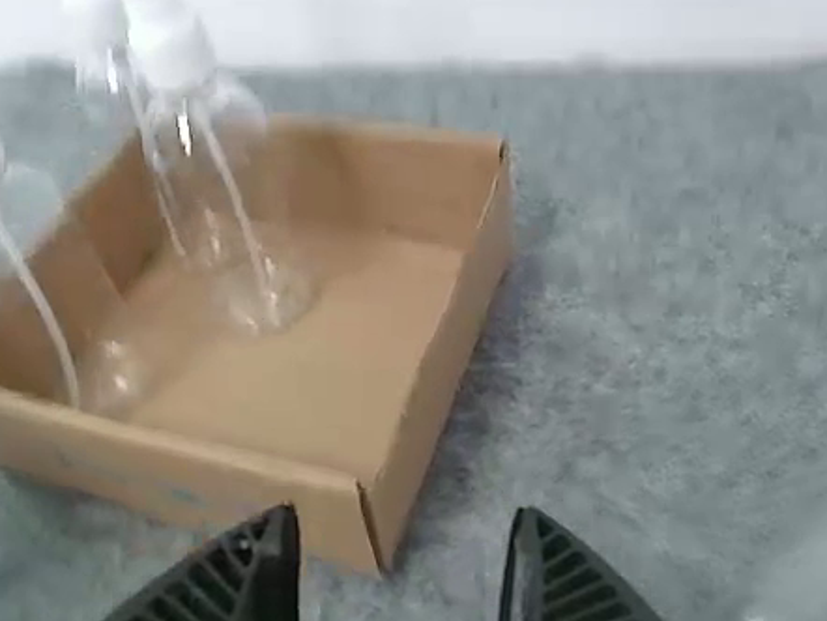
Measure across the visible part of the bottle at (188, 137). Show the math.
Actual span ≈ 4.3 cm
Endpoints: (145, 150), (265, 116)
Span in pixels = √((265 − 145)² + (150 − 116)²) = 125 px
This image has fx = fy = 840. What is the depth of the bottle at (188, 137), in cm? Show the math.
Distance = focal length × actual span ÷ span in pixels = 840 × 4.3 ÷ 125 = 28.9 cm
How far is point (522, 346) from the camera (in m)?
0.328
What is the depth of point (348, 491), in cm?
22.8
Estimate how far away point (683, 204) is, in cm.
36.7
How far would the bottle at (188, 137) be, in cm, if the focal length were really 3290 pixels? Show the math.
Distance = focal length × actual span ÷ span in pixels = 3290 × 4.3 ÷ 125 = 113.2 cm
